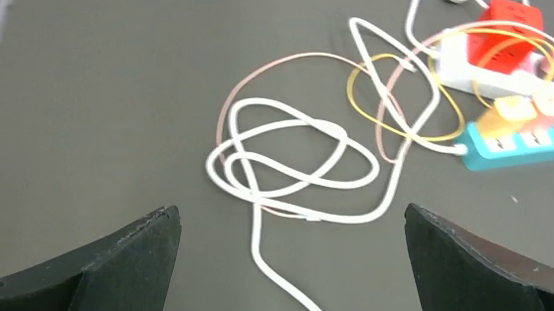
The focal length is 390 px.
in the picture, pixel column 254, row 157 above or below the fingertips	above
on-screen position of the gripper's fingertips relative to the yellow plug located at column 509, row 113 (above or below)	below
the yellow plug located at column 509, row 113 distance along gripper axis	22.2 cm
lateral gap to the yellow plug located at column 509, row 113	22.8 cm to the right
